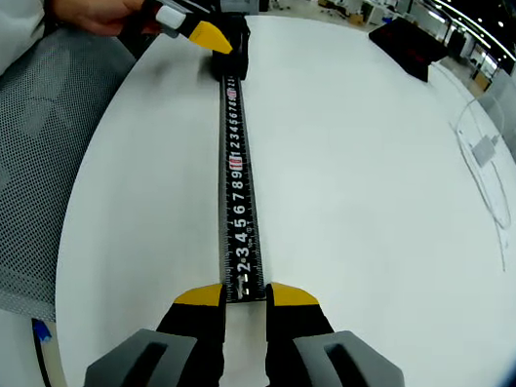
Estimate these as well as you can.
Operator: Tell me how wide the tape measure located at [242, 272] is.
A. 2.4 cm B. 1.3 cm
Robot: A. 2.4 cm
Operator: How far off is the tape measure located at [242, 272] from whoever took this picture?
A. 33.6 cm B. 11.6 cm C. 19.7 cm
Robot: B. 11.6 cm
